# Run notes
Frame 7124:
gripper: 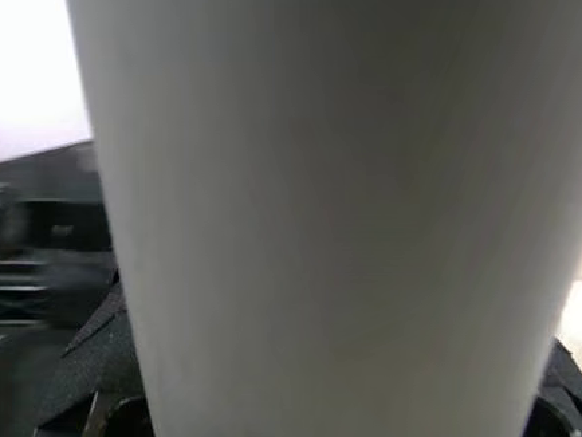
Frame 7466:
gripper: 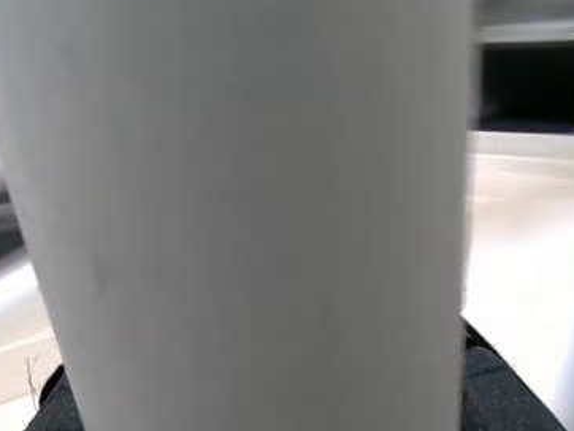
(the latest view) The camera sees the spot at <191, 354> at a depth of 5.0 cm.
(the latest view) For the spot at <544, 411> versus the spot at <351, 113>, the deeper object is the spot at <544, 411>.
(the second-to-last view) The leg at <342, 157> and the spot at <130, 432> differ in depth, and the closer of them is the leg at <342, 157>.
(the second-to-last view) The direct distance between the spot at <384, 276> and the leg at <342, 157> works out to 1.2 cm.
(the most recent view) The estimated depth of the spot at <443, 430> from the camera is 5.8 cm.
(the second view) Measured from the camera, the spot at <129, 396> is 5.2 cm away.
